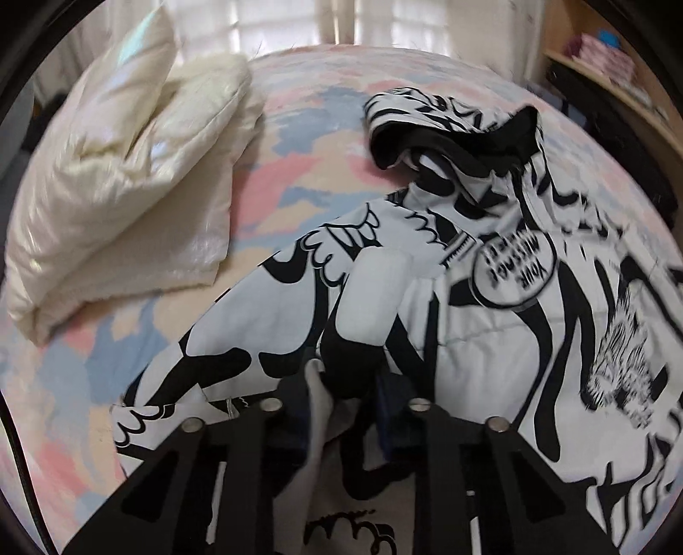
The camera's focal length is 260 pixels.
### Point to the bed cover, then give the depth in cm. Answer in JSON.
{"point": [299, 141], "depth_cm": 26}

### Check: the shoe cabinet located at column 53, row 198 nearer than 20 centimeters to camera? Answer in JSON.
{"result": null}

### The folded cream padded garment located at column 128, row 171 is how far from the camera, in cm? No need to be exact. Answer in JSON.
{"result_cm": 9}

